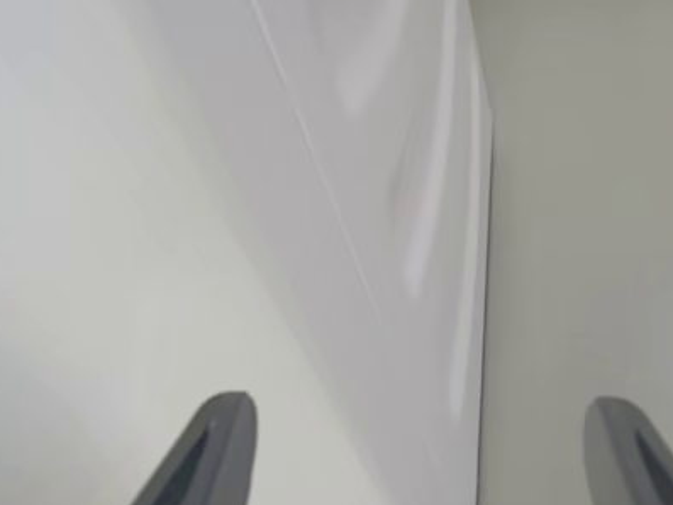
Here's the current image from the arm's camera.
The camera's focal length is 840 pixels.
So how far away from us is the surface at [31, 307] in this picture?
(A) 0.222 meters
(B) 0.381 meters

(A)

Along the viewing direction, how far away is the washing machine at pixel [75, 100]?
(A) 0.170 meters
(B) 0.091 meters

(A)

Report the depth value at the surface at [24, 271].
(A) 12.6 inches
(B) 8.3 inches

(B)

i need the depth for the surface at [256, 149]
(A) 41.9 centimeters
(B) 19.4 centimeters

(B)

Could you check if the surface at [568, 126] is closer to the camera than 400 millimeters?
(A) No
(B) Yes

(A)

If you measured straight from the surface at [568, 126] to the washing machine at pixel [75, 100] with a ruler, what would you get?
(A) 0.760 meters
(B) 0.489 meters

(B)

